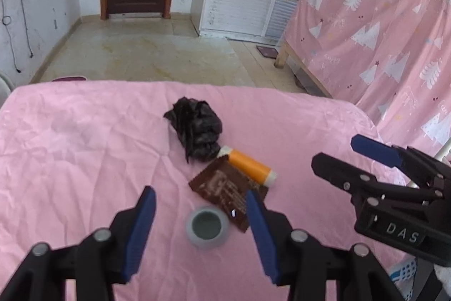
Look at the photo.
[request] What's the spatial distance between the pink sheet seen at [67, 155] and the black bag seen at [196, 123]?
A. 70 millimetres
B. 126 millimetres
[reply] B
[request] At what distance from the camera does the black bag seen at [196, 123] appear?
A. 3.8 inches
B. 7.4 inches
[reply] B
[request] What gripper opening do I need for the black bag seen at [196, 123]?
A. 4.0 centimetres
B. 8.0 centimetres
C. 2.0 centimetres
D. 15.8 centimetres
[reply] A
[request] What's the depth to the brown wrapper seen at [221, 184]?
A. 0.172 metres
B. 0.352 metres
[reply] A
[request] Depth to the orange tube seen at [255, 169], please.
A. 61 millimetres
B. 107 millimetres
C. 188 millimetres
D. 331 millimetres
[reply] C
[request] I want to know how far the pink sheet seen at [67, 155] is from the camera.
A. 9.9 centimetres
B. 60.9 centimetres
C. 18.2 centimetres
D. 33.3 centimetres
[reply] C
